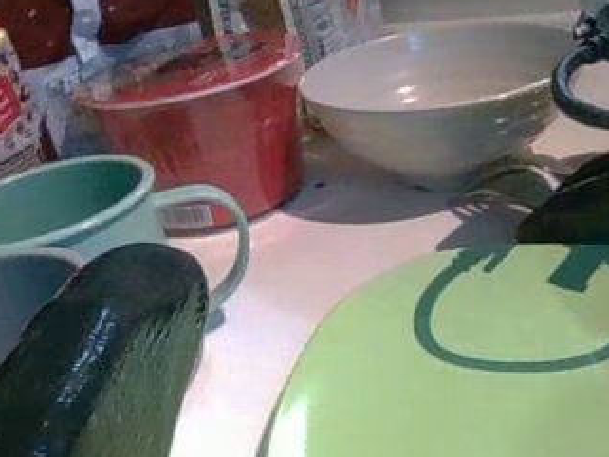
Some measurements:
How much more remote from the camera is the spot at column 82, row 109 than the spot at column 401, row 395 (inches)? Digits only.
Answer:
5.7
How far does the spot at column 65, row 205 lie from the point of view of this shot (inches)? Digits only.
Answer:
12.7
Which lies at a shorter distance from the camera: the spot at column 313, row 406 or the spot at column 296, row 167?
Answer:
spot at column 313, row 406
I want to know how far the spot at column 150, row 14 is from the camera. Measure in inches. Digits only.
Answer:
18.6
